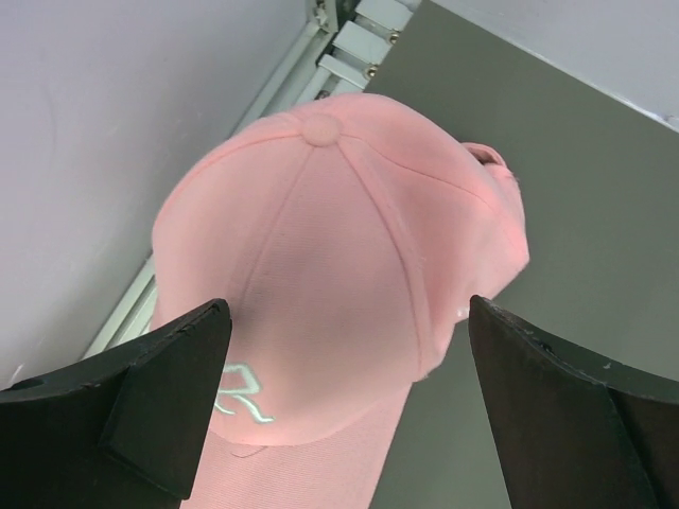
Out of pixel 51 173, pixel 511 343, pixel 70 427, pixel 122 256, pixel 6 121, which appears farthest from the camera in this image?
pixel 122 256

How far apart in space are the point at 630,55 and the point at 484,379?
217mm

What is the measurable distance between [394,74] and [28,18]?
190 mm

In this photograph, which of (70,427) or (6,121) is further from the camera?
(6,121)

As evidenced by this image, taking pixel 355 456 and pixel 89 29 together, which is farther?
pixel 355 456

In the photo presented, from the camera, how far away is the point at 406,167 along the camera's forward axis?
0.153 metres

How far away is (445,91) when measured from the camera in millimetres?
263

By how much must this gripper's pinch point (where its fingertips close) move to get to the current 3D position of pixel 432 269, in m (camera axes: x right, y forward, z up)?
(0.030, -0.003, 0.014)

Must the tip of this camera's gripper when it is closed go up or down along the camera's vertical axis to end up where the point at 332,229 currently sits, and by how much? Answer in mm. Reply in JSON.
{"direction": "up", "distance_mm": 28}

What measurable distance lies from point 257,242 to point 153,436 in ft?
0.233

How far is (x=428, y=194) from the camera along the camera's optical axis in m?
0.151

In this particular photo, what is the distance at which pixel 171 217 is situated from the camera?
6.50 inches

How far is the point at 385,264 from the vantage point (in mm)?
142

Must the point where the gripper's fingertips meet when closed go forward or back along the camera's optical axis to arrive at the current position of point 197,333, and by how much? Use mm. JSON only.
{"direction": "back", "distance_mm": 31}

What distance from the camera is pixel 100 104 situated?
0.650 ft

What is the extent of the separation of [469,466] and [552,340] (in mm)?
168

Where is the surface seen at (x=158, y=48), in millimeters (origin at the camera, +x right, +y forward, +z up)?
(-95, 209, 106)

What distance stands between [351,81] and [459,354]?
0.195 m

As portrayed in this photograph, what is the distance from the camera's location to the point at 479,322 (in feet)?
0.452

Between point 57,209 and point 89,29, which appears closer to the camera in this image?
point 89,29

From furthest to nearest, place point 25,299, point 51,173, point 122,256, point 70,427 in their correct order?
point 122,256 → point 25,299 → point 51,173 → point 70,427

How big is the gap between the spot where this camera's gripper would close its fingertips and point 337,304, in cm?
1.0

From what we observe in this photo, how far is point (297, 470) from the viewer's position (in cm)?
20.3

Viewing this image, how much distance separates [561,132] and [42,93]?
0.274 metres

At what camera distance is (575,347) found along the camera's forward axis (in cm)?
9.6

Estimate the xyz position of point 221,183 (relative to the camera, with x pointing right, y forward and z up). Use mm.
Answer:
(-47, 158, 27)

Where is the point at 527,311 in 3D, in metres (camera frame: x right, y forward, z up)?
(0.107, 0.242, -0.033)
